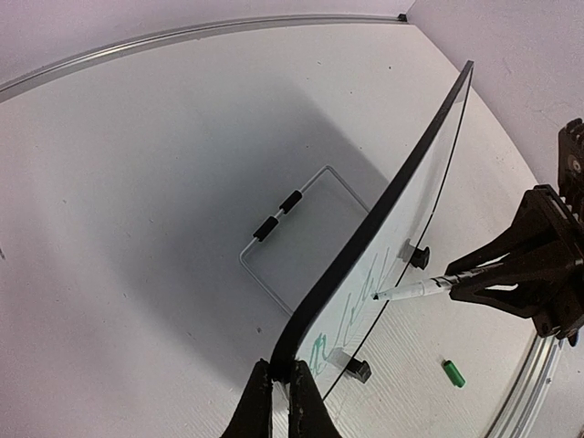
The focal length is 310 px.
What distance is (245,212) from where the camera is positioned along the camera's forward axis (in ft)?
1.018

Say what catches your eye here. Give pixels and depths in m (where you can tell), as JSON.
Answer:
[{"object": "marker", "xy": [415, 290], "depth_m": 0.177}, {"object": "cap", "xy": [453, 373], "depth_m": 0.308}, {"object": "wire stand", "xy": [301, 228]}]

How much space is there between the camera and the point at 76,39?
1.024 ft

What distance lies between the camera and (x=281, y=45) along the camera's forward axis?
447 millimetres

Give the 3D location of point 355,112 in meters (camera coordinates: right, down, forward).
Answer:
(0.105, -0.148, 0.433)

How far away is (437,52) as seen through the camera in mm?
674

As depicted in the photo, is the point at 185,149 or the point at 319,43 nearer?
the point at 185,149

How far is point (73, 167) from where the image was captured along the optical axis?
0.265 m

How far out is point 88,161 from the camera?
0.274 metres

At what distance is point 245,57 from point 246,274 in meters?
0.308

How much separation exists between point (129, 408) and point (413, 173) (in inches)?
10.55

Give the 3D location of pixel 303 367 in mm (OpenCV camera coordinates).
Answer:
(6, 45, 84)

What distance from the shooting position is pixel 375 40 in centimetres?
56.4

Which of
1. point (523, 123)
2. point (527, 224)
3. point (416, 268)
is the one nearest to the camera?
point (527, 224)

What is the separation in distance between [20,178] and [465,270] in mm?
401

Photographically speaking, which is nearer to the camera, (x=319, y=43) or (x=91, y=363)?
(x=91, y=363)

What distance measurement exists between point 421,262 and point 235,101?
0.296 m

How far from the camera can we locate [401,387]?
0.288 metres
